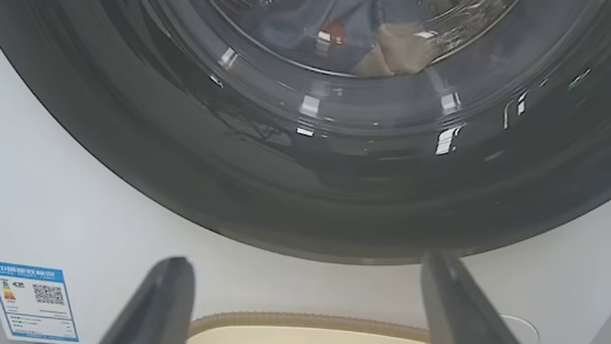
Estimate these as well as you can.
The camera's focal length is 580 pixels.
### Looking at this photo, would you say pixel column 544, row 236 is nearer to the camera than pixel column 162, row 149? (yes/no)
no

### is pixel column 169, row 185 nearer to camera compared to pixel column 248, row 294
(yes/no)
yes

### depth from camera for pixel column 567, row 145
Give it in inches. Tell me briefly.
Roughly 13.9 inches from the viewpoint.

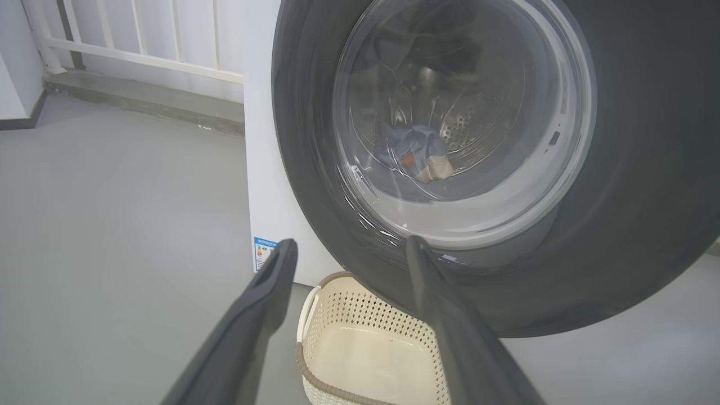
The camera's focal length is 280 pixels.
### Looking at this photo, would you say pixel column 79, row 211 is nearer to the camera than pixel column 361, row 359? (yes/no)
no

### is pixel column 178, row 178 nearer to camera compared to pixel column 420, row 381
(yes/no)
no

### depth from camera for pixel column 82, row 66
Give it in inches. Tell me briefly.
Roughly 48.7 inches from the viewpoint.

